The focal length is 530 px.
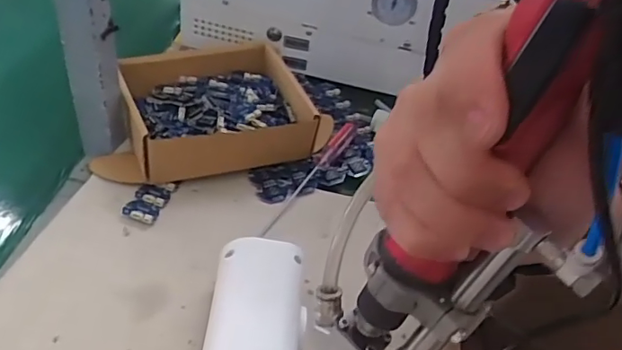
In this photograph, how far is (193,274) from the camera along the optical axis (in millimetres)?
425

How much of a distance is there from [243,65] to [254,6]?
7.1 centimetres

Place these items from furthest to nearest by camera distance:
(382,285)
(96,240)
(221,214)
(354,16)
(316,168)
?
(354,16), (316,168), (221,214), (96,240), (382,285)

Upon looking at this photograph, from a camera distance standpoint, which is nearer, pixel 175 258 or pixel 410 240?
pixel 410 240

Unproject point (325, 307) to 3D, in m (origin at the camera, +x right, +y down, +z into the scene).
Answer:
(0.008, 0.068, 0.274)

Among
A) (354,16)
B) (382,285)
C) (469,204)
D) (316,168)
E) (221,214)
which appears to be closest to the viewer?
(469,204)

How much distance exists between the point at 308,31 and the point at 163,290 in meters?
0.333

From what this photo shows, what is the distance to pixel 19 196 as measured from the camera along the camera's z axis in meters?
1.369

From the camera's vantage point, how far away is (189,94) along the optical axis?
0.525 m

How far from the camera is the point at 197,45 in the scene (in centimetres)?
63.2

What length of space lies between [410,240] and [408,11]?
0.423m

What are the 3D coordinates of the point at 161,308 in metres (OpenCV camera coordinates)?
(-0.112, 0.100, 0.401)

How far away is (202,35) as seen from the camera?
62.2cm

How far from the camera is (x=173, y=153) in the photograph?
45.7cm

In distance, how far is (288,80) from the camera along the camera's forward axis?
546mm

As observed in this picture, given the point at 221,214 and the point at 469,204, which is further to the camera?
the point at 221,214

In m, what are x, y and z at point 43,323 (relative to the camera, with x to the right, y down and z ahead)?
(-0.187, 0.104, 0.373)

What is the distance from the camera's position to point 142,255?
0.427 metres

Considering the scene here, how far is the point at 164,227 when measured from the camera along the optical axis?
44.7 centimetres

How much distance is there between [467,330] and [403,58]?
436 mm

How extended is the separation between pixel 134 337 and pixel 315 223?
0.182m

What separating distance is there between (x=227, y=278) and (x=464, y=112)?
0.828 feet
